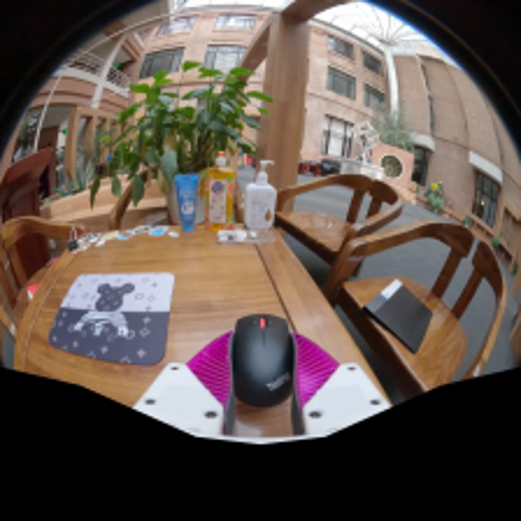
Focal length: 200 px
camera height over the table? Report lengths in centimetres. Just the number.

23.2

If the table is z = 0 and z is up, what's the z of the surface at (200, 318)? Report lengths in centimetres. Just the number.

0.0

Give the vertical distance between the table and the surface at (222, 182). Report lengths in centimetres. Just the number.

14.2

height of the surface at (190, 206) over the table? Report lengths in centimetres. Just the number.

7.2

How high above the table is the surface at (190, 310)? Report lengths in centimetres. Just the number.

0.0

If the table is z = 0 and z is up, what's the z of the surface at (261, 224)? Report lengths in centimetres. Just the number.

1.8

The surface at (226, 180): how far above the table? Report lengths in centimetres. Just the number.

14.7

